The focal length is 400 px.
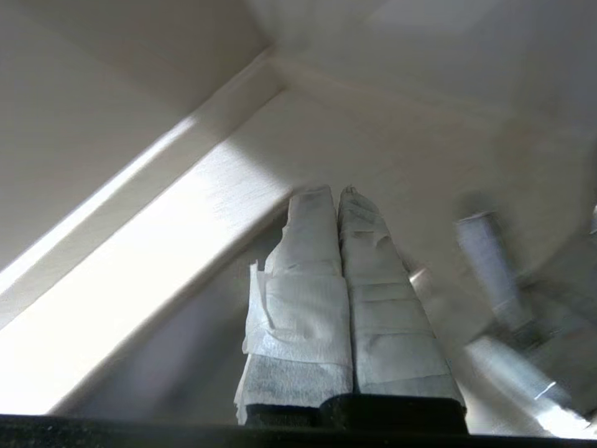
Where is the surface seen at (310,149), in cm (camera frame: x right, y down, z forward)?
(1.3, -8.1, 43.5)

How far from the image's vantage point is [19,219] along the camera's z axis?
1.429 feet

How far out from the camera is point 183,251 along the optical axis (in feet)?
1.374

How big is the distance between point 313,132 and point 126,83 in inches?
8.31

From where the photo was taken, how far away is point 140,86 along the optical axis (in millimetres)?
446

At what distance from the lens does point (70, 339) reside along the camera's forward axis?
1.325ft

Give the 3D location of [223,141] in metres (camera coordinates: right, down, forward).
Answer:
(-0.094, -0.103, 0.504)

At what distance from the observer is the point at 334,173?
0.405m

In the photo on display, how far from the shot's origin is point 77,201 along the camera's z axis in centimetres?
46.2

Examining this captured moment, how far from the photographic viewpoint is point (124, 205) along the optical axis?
474mm

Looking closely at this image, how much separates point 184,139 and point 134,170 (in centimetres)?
6.9

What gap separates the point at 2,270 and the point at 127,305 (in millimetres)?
170

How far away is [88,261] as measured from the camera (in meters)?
0.469

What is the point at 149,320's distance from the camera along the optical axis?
0.391 m

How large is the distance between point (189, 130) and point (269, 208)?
158 mm

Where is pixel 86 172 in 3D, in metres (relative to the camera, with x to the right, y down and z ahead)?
(-0.241, -0.058, 0.453)

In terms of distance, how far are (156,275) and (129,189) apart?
0.122 meters

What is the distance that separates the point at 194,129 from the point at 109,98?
98 millimetres
